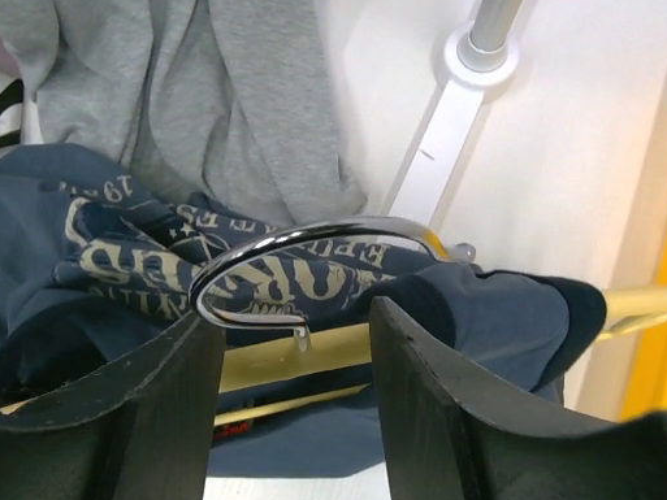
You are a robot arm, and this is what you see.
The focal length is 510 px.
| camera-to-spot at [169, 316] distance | 321 mm |
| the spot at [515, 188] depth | 386 mm |
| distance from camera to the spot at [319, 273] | 312 mm |
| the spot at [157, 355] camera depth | 98 mm |
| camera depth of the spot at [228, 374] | 156 mm |
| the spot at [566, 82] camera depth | 402 mm |
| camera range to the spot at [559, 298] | 168 mm |
